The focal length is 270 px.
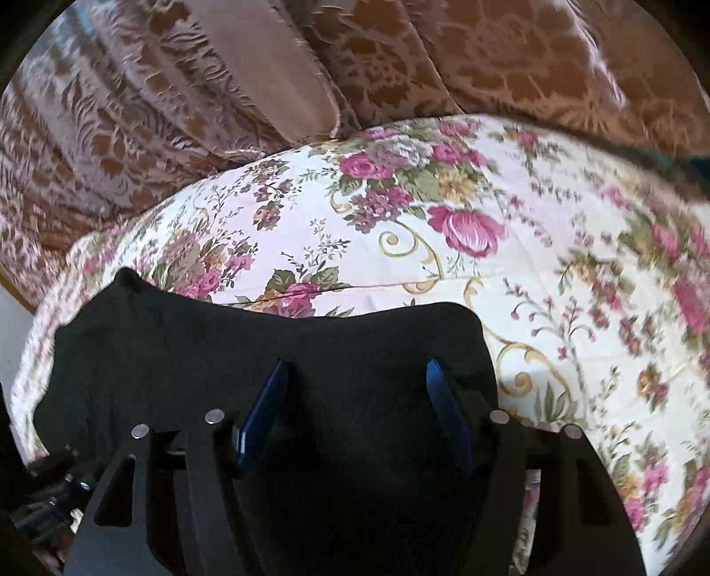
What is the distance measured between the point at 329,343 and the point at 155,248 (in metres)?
0.317

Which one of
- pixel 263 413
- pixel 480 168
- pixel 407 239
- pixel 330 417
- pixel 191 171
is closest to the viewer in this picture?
pixel 263 413

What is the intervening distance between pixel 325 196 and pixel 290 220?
1.64 inches

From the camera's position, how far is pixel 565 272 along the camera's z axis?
15.7 cm

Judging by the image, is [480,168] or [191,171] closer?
[480,168]

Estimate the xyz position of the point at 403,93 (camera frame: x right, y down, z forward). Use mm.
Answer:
(71, -293, 306)

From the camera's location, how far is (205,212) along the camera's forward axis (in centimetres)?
30.0

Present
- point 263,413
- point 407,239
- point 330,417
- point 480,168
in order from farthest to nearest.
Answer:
point 480,168 → point 407,239 → point 330,417 → point 263,413

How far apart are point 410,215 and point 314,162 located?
15.2 centimetres

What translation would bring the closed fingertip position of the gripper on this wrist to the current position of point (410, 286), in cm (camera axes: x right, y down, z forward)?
(3.6, -4.3, 5.0)

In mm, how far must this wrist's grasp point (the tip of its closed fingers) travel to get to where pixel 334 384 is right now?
15

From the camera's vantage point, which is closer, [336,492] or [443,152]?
[336,492]

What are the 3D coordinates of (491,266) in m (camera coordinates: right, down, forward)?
(0.097, -0.021, 0.175)

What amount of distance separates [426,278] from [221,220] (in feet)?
0.776

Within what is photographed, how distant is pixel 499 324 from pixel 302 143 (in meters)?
0.351

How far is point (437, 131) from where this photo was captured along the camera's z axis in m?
0.292

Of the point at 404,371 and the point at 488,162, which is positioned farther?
the point at 488,162

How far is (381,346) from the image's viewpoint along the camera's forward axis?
12.7 centimetres

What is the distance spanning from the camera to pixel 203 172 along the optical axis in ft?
1.311

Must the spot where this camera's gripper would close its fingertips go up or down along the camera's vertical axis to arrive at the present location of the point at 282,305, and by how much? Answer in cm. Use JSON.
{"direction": "up", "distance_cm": 3.0}

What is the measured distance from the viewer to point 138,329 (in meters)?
0.164

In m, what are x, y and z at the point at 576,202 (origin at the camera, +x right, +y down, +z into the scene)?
(0.215, -0.092, 0.187)

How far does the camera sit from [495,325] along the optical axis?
151 mm

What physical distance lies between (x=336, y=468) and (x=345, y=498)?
0.014 m

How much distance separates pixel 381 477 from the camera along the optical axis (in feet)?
0.307

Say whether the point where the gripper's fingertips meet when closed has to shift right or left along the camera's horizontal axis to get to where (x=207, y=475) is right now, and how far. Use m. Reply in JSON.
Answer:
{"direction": "left", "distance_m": 0.036}

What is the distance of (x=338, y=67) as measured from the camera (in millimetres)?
265
